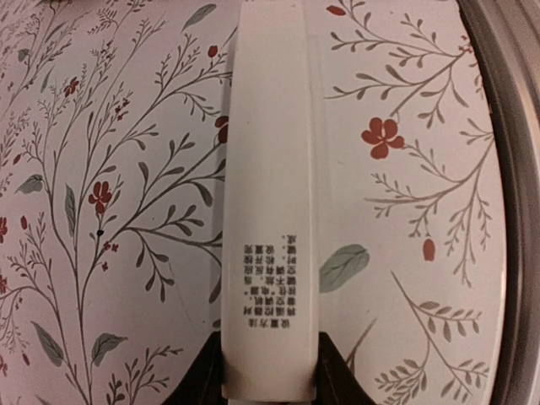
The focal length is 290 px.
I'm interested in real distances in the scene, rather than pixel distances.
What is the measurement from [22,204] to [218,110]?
0.445 ft

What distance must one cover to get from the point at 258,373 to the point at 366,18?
0.17m

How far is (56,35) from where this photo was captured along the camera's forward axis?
0.557ft

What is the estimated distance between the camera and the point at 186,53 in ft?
0.45

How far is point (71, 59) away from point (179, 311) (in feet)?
0.61

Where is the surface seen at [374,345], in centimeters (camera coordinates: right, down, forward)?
(3.9, 5.5, 9.3)

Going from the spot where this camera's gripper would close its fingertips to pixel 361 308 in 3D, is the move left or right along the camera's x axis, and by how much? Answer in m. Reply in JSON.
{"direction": "right", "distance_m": 0.034}

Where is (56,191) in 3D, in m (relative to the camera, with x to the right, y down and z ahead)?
(-0.117, -0.004, 0.129)

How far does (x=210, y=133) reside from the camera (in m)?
0.12

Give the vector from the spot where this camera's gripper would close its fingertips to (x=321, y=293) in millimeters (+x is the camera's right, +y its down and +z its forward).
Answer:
(19, -17, 7)

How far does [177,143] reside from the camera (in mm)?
123

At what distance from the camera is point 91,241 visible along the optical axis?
0.390 ft

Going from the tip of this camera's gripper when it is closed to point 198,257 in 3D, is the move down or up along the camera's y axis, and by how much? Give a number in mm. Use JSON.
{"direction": "up", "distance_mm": 29}

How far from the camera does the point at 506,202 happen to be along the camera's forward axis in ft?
0.32

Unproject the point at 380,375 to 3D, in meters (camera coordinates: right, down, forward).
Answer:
(0.042, 0.067, 0.089)

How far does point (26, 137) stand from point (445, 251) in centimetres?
24.6

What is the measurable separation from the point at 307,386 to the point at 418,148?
0.321 ft

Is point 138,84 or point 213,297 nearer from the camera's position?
point 213,297

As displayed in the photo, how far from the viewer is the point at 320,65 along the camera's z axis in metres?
0.12

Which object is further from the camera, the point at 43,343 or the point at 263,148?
the point at 43,343

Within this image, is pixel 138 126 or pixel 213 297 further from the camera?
pixel 138 126

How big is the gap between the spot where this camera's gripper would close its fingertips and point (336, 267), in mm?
37

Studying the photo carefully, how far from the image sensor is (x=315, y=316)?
0.08 metres

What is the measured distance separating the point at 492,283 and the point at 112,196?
17.2 cm

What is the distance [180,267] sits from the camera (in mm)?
110
